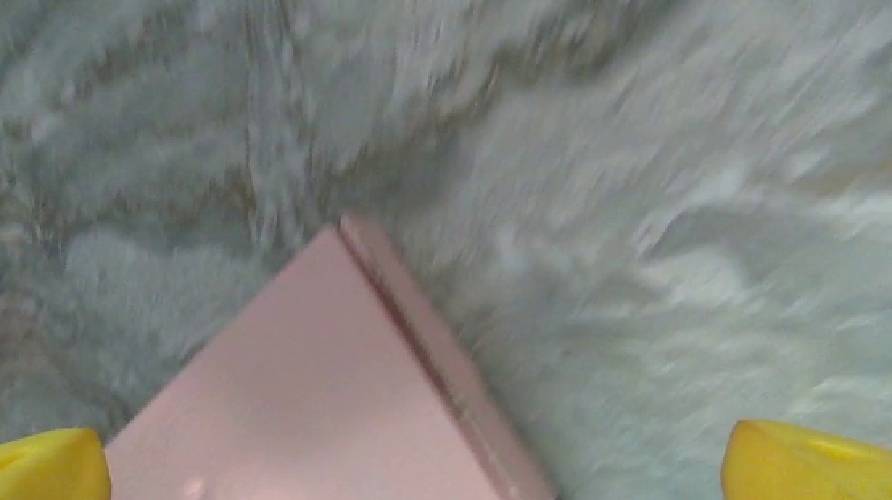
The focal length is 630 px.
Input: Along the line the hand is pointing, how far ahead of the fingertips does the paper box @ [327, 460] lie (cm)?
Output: ~11.3 cm.
